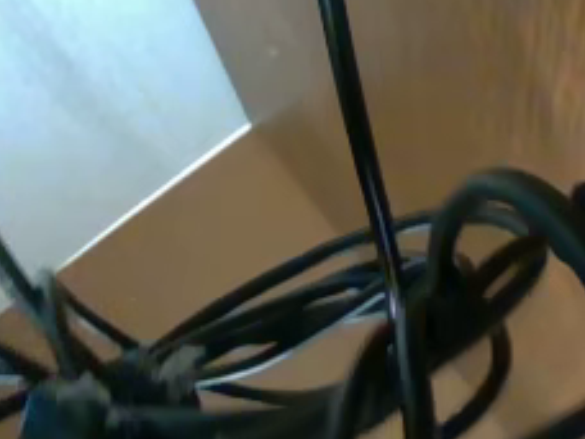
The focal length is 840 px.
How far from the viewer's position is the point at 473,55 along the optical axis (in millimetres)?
311

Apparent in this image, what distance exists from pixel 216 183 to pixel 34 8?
1.181 feet

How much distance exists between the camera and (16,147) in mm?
820

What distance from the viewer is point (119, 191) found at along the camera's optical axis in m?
0.983

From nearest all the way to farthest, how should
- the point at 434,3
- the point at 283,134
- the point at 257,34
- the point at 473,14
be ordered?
the point at 473,14 < the point at 434,3 < the point at 257,34 < the point at 283,134

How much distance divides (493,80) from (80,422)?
23.2 cm

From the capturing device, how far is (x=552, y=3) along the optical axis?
236 mm

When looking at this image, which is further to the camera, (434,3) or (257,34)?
(257,34)

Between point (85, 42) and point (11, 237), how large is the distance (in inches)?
10.24

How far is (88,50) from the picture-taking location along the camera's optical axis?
0.770 meters

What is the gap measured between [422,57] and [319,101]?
0.801 ft

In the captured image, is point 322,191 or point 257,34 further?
point 322,191

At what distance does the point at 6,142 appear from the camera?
0.807 metres

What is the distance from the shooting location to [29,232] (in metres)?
0.946

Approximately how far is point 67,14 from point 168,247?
13.69 inches

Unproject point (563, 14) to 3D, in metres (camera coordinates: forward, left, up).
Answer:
(0.235, -0.079, 0.060)

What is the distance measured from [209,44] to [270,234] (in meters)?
0.232

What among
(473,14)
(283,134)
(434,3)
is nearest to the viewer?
(473,14)

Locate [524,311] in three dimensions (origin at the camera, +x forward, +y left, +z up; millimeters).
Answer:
(488, -141, -56)

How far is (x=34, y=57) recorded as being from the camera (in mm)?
743

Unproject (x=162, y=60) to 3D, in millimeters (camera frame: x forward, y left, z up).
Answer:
(842, 117, 150)

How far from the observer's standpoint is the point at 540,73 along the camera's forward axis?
0.892 ft
